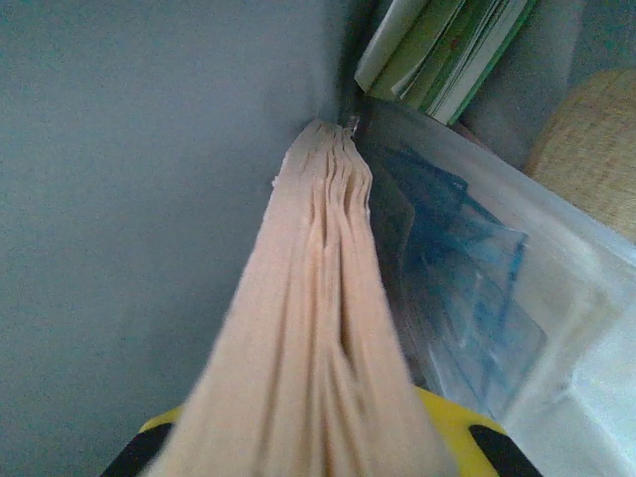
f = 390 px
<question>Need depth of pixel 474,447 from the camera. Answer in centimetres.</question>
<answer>Pixel 474,447 is at a depth of 5.8 centimeters.</answer>
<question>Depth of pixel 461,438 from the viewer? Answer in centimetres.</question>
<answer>By my estimate, pixel 461,438 is 6.0 centimeters from the camera.</answer>
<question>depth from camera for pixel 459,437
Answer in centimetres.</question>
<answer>The depth of pixel 459,437 is 6.0 centimeters.</answer>
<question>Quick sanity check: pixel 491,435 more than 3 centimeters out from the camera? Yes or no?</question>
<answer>Yes.</answer>
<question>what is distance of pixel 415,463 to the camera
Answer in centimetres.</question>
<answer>Seen from the camera, pixel 415,463 lies at a depth of 5.7 centimeters.</answer>
